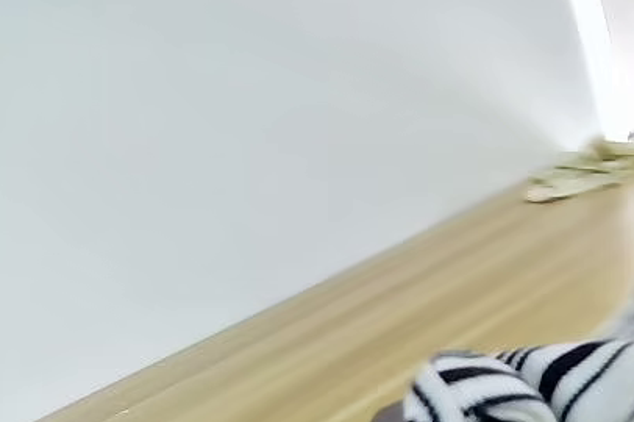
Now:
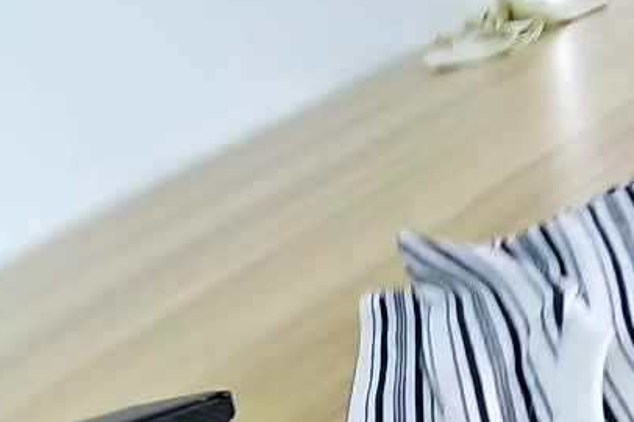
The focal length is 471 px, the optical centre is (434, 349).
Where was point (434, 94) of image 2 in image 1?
[551, 221]
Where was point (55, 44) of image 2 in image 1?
[240, 200]
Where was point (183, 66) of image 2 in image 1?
[333, 213]
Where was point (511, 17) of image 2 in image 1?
[607, 158]
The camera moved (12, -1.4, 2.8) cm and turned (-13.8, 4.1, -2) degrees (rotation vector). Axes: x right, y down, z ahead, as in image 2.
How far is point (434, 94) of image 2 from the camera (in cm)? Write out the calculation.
Match in image 1: (551, 221)
Lens distortion: small
Corrected for the turn = (551, 221) rotated by (13.8, -4.1, 2) degrees = (532, 95)
Parallax in x = 532 - 434 = 98 px
Pixels from centre = 532 - 434 = 98 px
Depth = (focal length * move right - pixels from centre * move ahead) / parallax = (471 * 12 - 98 * 2.8) / 98 = (5652 - 274.4) / 98 = 5377.6 / 98 = 54.9 cm
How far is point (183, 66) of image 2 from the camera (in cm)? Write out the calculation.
Match in image 1: (333, 213)
Lens distortion: small
Corrected for the turn = (333, 213) rotated by (13.8, -4.1, 2) degrees = (291, 69)
Parallax in x = 291 - 183 = 108 px
Pixels from centre = 291 - 434 = -143 px
Depth = (focal length * move right - pixels from centre * move ahead) / parallax = (471 * 12 - (-143) * 2.8) / 108 = (5652 - (-400.4)) / 108 = 6052.4 / 108 = 56.0 cm
